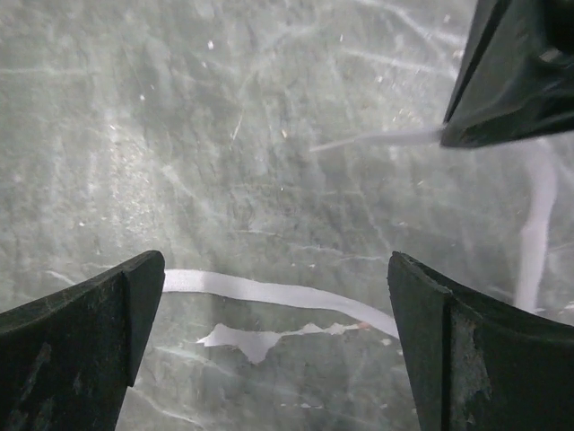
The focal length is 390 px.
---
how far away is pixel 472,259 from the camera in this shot 19.6 cm
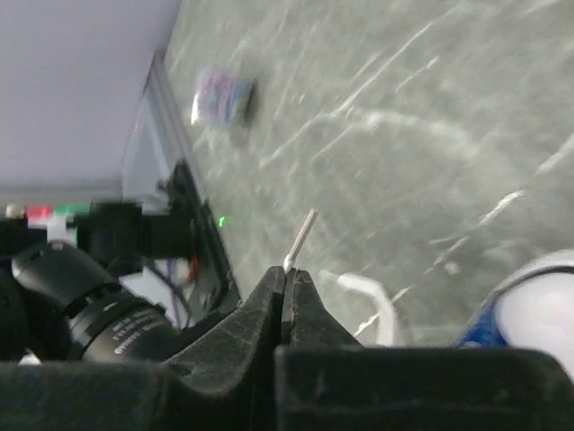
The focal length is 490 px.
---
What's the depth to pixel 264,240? 48.5 cm
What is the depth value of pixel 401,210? 32.6 cm
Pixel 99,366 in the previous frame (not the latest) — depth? 10.1 cm
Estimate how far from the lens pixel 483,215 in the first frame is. 19.8 cm
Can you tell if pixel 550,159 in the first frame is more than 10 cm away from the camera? yes
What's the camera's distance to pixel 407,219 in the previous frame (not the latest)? 19.7 cm
